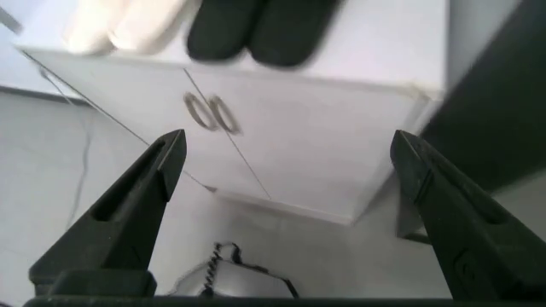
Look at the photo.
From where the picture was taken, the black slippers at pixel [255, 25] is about 39.9 cm away.
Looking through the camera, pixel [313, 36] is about 37.2 cm away.
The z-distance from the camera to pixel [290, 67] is 36.6 cm.
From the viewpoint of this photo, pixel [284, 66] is 36.6 cm away.
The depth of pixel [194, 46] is 38.8 cm.
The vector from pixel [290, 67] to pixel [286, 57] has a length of 1.5 cm.
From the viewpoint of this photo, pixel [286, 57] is 36.6 cm away.
